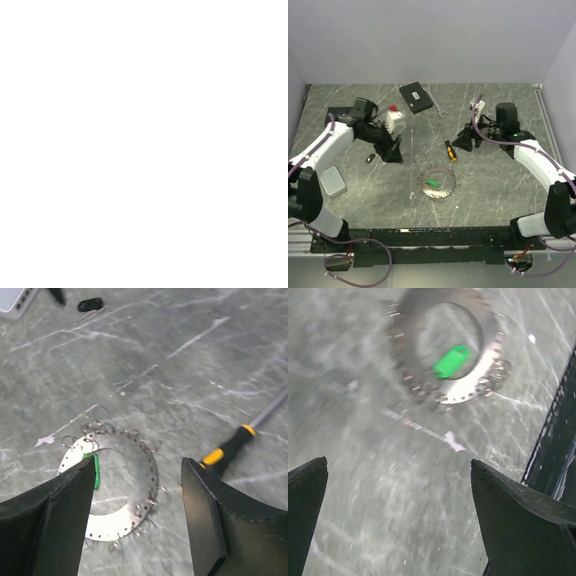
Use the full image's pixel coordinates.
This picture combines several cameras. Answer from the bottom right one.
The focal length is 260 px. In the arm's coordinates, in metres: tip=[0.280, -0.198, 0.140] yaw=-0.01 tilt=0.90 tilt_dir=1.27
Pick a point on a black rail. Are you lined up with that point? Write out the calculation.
Black rail: at (575, 408)
Going straight down, the gripper lands at: (361, 445)
Gap right in the image ~ 0.312 m
Gap up in the image ~ 0.048 m
Image right, in the arm's axes = (cos(yaw), sin(yaw)) = (cos(-0.01), sin(-0.01)) = (1.000, -0.010)
Image up, in the arm's axes = (-sin(yaw), cos(yaw)) = (0.010, 1.000)
Move = gap right * image right + gap up * image up = 0.312 * (1.000, -0.010) + 0.048 * (0.010, 1.000) = (0.312, 0.045) m
Target = tip + move = (0.280, -0.198) + (0.312, 0.045) = (0.592, -0.153) m
Distance to move = sqrt(0.312**2 + 0.045**2) = 0.315 m
Lined up (within 0.02 m)? 0.315 >= 0.02, so no
